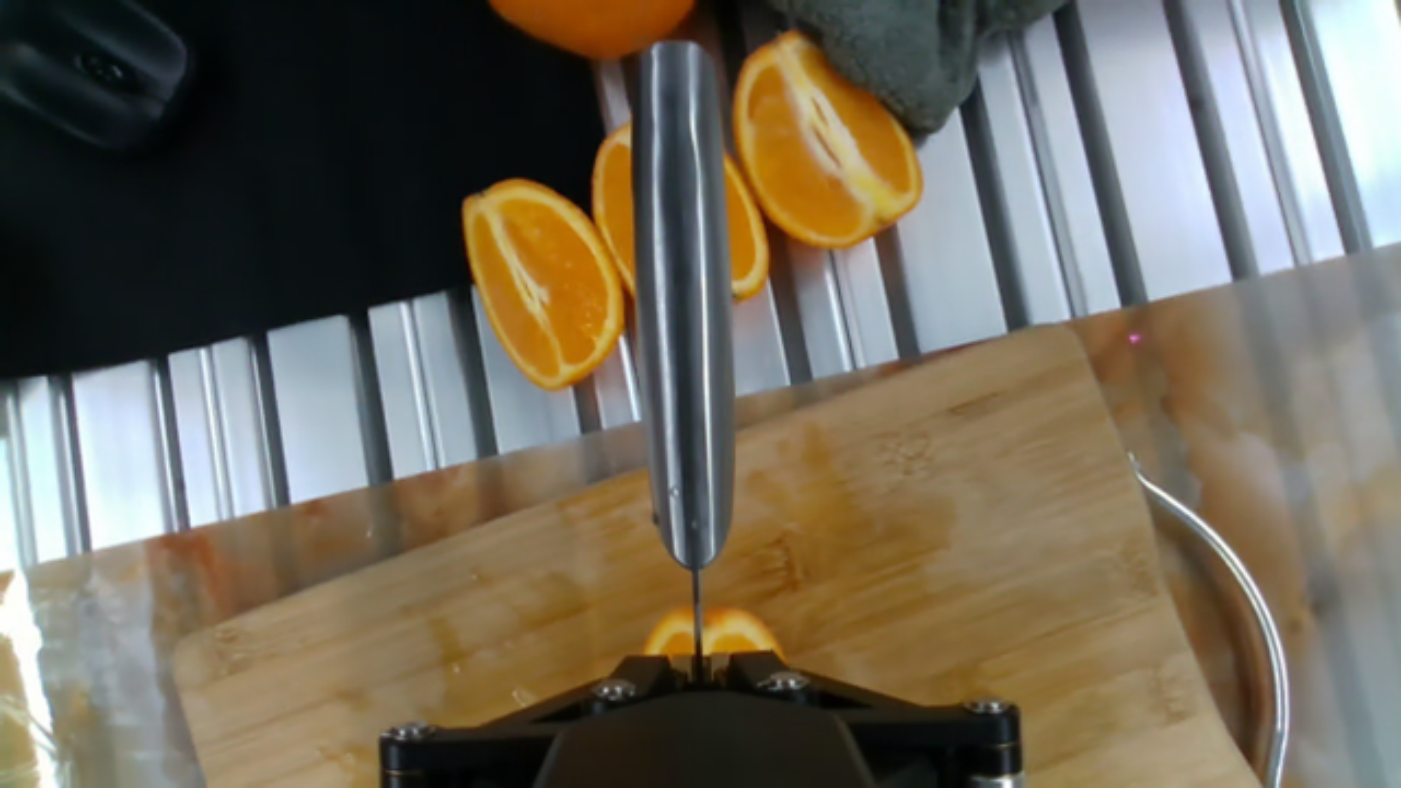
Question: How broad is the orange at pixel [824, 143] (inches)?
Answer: 2.0in

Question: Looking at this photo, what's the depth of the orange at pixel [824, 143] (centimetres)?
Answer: 33.3cm

